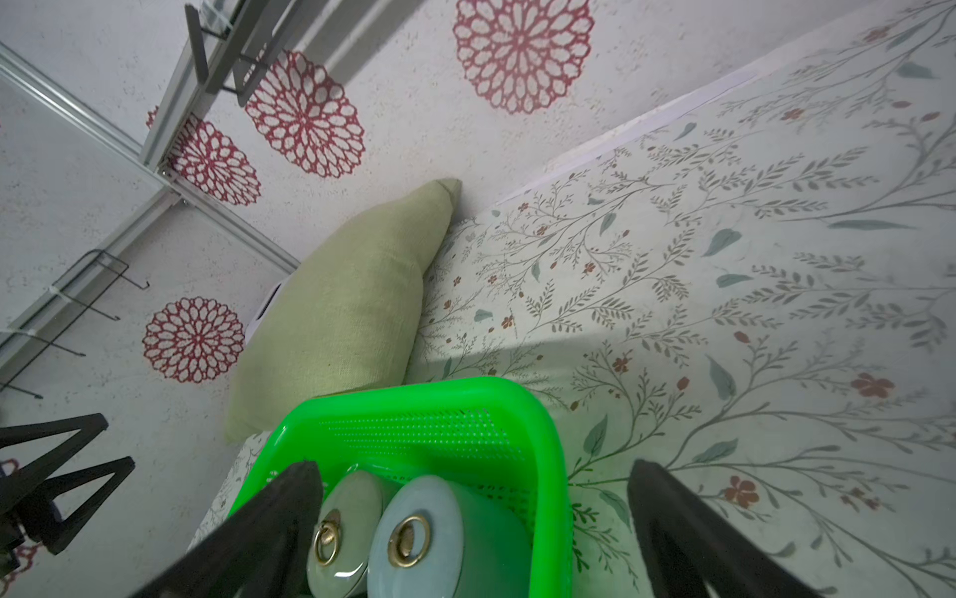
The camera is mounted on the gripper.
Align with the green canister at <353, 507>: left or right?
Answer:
left
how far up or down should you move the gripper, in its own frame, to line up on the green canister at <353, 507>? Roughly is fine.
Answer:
down 16 centimetres
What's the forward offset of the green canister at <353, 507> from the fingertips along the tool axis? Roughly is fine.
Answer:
roughly 10 centimetres
